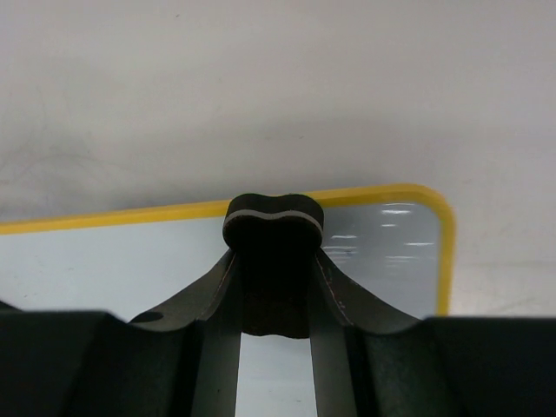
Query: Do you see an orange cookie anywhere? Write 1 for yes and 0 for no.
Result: 0
Query: please estimate depth for the small black eraser block
In mm, please. No need to be exact. Say it as you would aloud.
Result: one hundred thirty-four millimetres
